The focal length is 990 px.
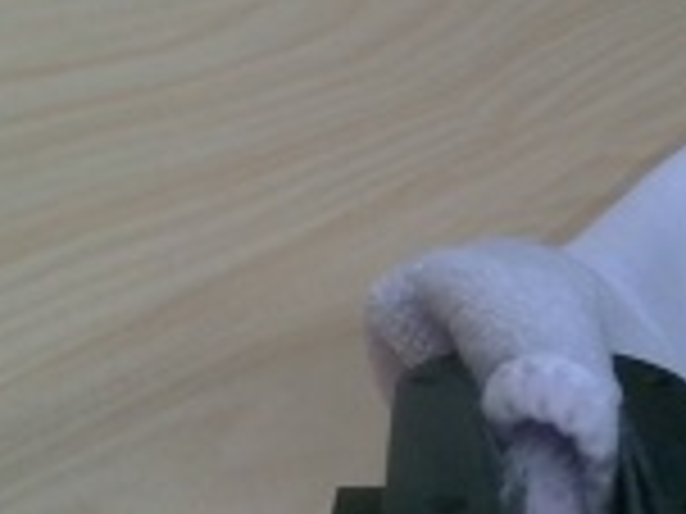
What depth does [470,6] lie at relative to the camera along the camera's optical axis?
0.398m

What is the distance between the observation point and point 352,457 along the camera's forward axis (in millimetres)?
222

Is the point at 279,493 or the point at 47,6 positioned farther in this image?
the point at 47,6

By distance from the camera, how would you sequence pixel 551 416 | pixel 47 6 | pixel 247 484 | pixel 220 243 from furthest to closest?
pixel 47 6, pixel 220 243, pixel 247 484, pixel 551 416

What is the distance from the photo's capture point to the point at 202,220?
260 mm

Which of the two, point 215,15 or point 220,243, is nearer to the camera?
point 220,243

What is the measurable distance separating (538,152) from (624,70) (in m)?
0.095

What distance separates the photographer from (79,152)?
0.264 m

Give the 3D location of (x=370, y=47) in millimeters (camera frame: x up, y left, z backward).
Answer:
(71, -10, -349)

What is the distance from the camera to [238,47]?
0.321 metres

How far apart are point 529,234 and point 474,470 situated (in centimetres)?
23.1

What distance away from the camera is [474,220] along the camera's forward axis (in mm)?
301

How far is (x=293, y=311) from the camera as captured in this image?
24.8cm

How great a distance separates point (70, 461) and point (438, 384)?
124 mm

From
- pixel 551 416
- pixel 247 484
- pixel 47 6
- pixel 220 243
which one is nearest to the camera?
pixel 551 416

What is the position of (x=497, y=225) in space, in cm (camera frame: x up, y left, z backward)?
(0.9, -4.8, -30.3)

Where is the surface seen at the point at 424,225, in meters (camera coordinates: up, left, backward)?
(0.009, -0.025, -0.290)

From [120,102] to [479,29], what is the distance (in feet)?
0.523

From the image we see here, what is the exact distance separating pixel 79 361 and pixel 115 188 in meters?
0.057

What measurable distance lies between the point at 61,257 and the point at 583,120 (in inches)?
8.25

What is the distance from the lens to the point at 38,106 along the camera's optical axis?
10.65 inches

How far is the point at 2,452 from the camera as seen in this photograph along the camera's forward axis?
0.196 metres

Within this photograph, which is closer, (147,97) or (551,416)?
(551,416)
